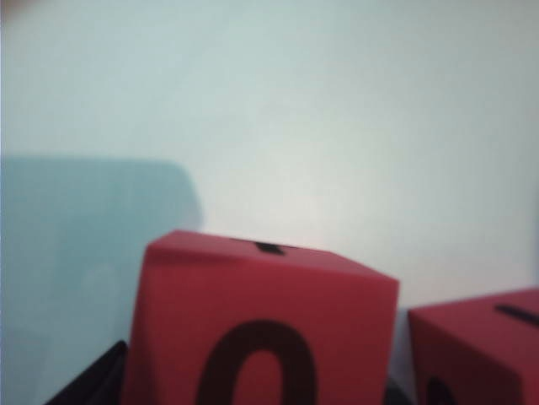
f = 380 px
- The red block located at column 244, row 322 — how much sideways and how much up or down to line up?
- 3 millimeters to the right; 24 millimeters up
